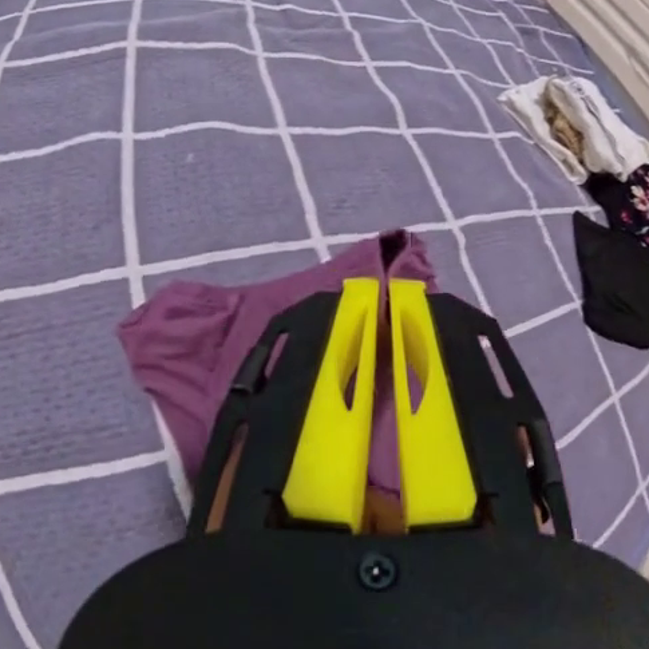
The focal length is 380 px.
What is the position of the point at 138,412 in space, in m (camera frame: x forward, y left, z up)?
(0.289, 0.153, -0.074)

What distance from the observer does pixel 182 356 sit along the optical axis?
293 millimetres

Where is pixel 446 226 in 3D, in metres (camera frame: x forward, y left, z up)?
(0.451, -0.155, 0.124)

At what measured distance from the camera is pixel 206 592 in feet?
0.164

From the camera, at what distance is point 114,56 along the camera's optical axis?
369 mm

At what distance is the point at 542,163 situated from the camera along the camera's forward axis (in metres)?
0.561

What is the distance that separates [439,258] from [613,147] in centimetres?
47.3

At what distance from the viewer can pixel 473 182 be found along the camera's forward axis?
1.609 feet

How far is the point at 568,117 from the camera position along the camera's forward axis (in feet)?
1.786

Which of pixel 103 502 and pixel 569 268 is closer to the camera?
pixel 103 502

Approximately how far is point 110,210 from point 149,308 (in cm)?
11.5

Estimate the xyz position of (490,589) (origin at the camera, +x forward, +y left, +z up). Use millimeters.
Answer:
(45, -23, -41)

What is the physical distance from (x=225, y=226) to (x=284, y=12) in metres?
0.452

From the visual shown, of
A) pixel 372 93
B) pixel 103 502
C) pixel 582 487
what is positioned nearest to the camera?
pixel 103 502

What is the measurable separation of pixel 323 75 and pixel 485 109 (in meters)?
0.306

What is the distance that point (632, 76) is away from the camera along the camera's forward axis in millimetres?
705

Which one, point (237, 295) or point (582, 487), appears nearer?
point (237, 295)

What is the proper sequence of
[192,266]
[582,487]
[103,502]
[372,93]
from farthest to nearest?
[372,93], [582,487], [192,266], [103,502]

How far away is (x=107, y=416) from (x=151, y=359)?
62 mm

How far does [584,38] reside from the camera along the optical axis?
30.77 inches

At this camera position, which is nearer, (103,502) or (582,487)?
(103,502)

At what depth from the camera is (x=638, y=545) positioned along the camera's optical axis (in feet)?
1.271

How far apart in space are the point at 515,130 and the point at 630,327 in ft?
1.352
